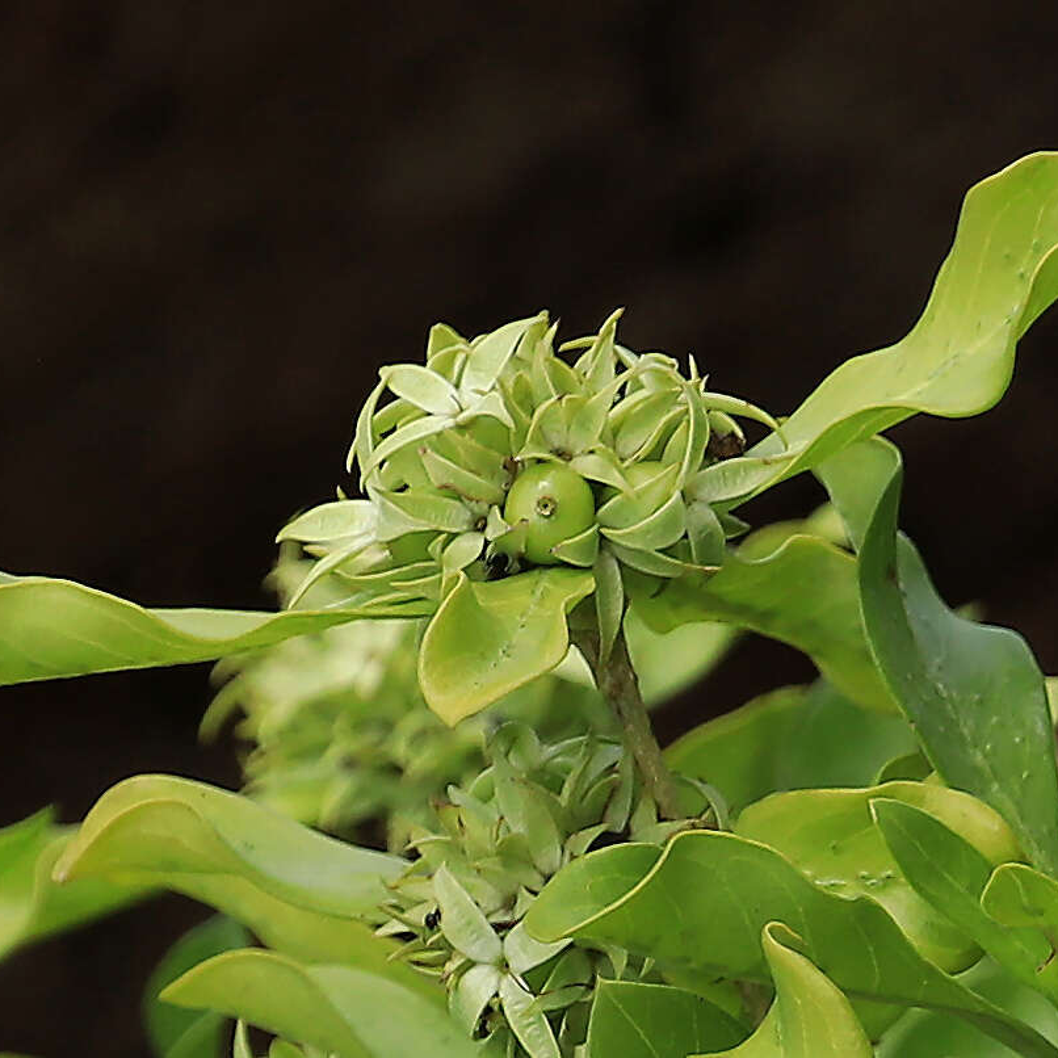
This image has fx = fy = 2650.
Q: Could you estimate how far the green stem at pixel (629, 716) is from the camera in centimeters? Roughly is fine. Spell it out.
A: Twenty-six centimetres.
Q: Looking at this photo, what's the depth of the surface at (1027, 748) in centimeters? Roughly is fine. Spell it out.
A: Twenty-eight centimetres.
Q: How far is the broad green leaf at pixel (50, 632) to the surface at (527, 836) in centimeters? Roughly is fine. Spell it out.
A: Five centimetres.
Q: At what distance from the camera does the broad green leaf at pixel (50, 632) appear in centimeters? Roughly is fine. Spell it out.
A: Twenty-five centimetres.
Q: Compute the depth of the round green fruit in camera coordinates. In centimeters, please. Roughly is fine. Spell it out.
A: Twenty-five centimetres.
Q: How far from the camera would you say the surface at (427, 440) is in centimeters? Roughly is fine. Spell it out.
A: Twenty-five centimetres.
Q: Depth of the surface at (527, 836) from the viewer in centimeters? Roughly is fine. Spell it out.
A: Twenty-six centimetres.
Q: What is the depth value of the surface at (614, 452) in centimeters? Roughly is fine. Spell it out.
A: Twenty-five centimetres.
